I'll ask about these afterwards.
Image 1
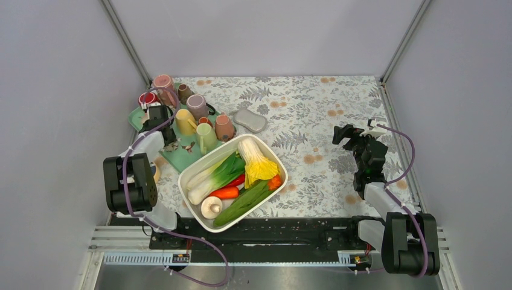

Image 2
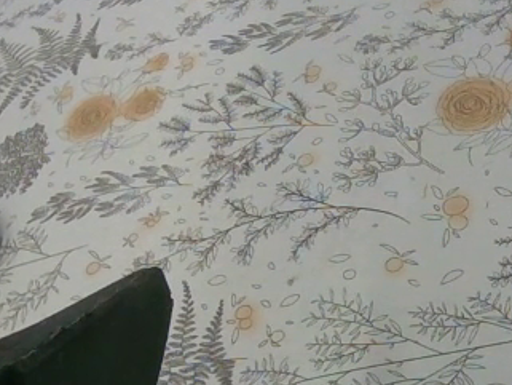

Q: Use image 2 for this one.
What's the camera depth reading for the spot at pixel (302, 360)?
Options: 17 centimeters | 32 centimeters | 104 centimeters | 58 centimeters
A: 32 centimeters
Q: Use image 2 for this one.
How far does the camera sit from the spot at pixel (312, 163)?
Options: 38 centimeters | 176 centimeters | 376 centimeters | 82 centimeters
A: 38 centimeters
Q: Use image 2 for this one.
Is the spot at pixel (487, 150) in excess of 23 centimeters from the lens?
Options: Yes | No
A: Yes
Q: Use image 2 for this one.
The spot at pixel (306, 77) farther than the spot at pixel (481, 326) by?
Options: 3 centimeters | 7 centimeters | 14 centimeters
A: 14 centimeters
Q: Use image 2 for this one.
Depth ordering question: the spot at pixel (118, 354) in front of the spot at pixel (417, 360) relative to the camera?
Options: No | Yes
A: Yes
